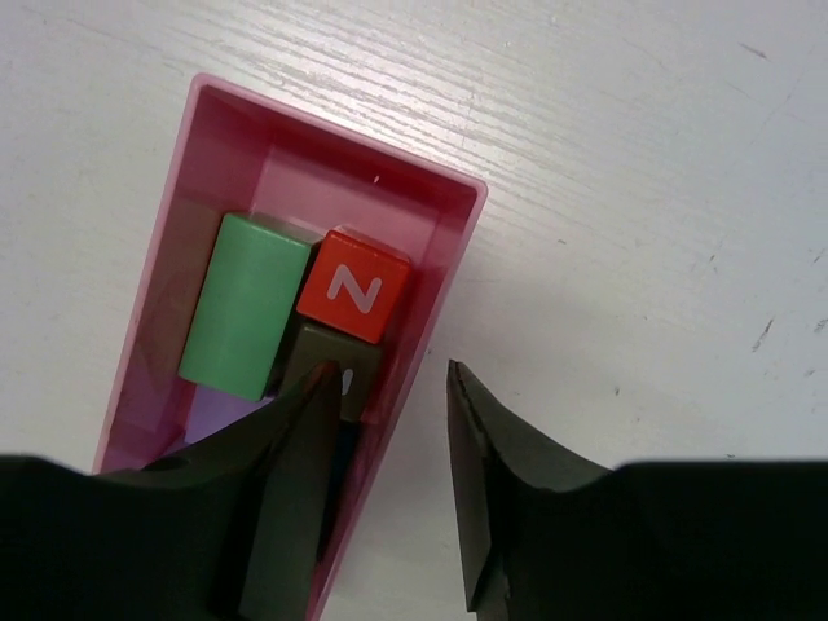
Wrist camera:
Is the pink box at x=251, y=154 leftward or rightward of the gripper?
From what I can see, left.
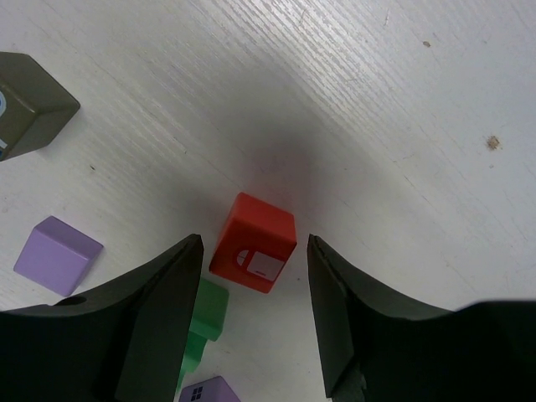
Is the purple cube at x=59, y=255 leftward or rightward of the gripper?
From what I can see, left.
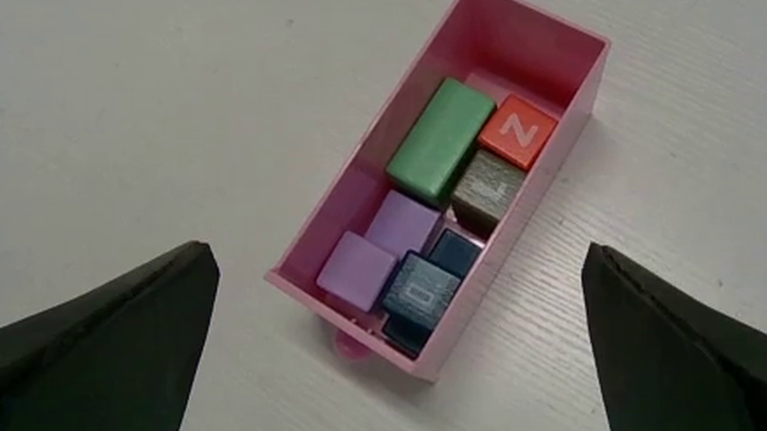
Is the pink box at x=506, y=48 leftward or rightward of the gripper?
From what I can see, right.
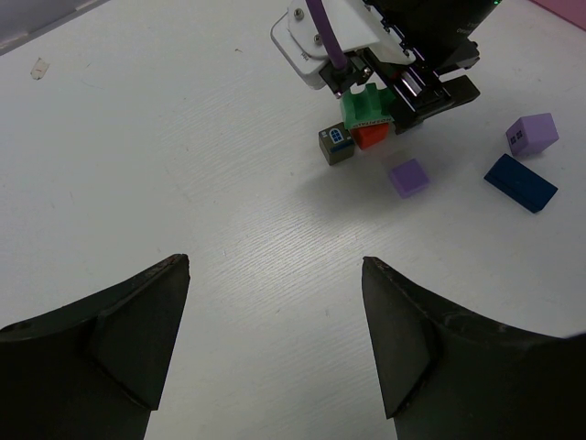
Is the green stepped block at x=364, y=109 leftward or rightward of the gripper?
From what I can see, right.
